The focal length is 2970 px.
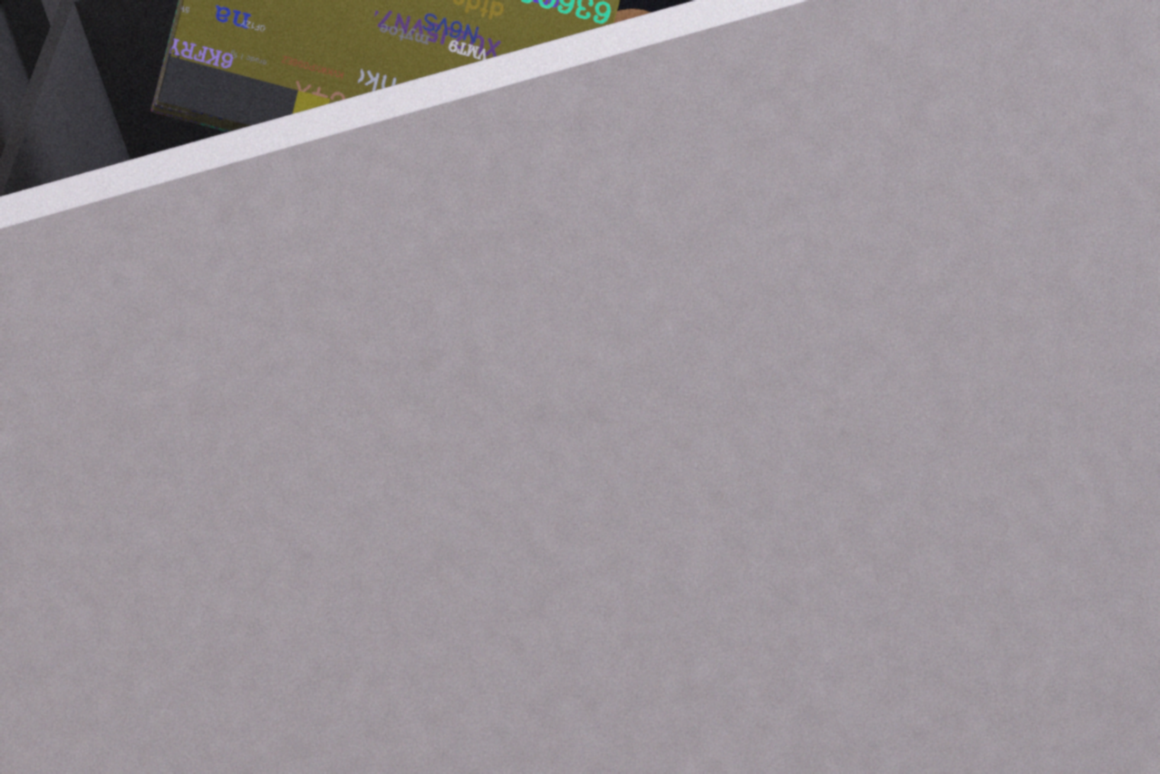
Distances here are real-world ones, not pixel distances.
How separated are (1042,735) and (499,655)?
0.175 meters

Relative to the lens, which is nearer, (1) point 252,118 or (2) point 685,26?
(2) point 685,26

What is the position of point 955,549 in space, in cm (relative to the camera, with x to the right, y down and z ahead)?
(11.2, 4.8, 88.4)

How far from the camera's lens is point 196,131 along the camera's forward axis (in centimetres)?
184.5

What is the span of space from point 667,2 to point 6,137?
0.424m

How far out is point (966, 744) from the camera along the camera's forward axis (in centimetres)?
92.0

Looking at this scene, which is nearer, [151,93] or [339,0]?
[339,0]

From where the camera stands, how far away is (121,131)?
1.845 metres

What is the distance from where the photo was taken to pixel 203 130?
1.845m

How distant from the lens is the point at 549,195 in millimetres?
809

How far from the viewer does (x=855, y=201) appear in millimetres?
823

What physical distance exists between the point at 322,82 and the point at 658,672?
69.4 centimetres

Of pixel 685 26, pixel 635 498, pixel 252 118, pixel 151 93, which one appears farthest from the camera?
pixel 151 93

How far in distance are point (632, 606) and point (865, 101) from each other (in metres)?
0.170

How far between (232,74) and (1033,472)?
28.89 inches

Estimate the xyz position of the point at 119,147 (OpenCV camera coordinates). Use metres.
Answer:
(-0.284, -0.148, 1.835)

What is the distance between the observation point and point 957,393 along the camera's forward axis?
858 mm

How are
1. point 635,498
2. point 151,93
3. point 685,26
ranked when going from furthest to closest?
point 151,93
point 635,498
point 685,26

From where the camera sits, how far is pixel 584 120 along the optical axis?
31.49 inches

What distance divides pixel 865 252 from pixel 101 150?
1035 mm

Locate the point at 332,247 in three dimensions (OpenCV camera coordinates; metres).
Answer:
(-0.067, -0.038, 0.808)

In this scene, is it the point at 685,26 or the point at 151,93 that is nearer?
the point at 685,26

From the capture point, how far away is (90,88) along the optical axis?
1.797 m
